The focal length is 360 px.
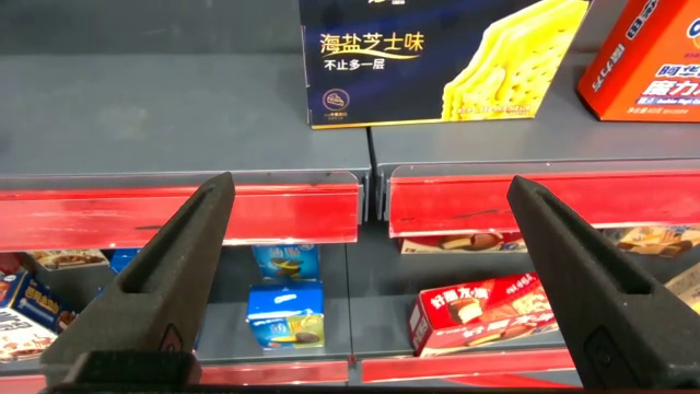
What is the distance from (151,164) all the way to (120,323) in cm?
17.5

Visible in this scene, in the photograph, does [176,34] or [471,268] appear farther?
[471,268]

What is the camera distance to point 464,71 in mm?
219

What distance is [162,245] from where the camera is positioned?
8.8cm

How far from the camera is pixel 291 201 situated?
0.694ft

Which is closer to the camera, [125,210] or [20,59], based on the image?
[125,210]

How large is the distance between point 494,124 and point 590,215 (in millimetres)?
86

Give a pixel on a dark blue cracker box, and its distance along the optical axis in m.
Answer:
(439,60), 0.212 m

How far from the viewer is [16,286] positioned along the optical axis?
1.373 feet

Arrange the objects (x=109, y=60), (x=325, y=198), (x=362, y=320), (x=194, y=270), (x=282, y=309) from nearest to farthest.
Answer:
1. (x=194, y=270)
2. (x=325, y=198)
3. (x=109, y=60)
4. (x=282, y=309)
5. (x=362, y=320)

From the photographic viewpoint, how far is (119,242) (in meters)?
0.222

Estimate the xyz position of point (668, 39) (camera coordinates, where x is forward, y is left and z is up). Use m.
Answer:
(0.206, -0.186, 0.091)

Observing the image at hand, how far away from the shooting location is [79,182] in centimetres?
21.1

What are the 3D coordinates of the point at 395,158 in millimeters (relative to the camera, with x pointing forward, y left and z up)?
(223, -29, 24)

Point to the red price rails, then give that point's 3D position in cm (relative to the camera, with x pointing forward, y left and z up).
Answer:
[263,213], at (21.6, 5.2, -1.1)

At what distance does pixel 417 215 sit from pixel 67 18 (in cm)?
36.1

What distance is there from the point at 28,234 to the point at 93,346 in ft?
0.703

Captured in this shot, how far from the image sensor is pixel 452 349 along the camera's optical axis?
0.517 meters

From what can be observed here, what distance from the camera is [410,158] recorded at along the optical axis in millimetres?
223
